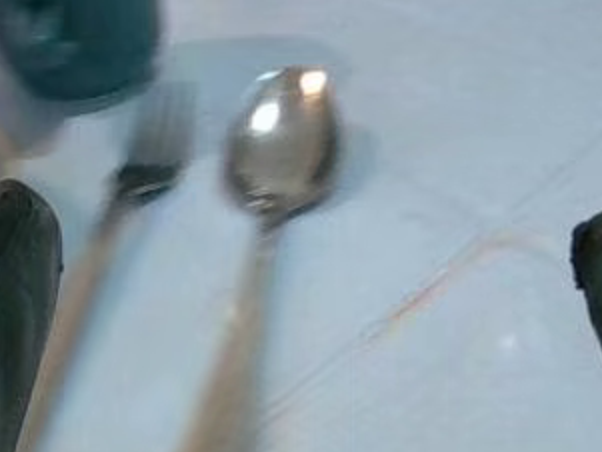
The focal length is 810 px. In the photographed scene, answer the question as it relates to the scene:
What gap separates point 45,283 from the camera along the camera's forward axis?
0.097 meters

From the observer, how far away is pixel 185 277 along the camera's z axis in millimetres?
235

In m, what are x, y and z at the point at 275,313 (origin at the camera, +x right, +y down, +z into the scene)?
(-0.007, 0.023, 0.221)

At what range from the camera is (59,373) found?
0.672 ft

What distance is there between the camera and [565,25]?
1.240 feet

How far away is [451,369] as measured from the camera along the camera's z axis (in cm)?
20.3

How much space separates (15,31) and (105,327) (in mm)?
138

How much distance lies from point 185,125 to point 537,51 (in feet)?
0.519

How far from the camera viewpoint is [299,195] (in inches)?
10.11

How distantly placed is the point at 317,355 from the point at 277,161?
0.072 metres

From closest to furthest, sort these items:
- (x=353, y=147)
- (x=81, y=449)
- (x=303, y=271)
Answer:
(x=81, y=449), (x=303, y=271), (x=353, y=147)

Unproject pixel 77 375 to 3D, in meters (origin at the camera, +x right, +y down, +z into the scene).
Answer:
(-0.056, 0.037, 0.204)

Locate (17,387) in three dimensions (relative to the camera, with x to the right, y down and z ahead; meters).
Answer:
(-0.031, 0.017, 0.087)

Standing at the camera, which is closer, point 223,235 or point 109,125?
point 223,235

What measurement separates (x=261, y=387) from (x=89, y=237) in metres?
0.086

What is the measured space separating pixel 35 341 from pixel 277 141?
0.562 ft

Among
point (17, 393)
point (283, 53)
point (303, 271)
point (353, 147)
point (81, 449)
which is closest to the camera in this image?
point (17, 393)

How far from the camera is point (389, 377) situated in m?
0.201

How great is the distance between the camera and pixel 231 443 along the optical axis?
185 mm

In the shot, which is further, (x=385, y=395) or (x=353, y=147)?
(x=353, y=147)

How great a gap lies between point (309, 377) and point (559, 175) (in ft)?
0.397

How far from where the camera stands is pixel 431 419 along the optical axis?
0.191 m
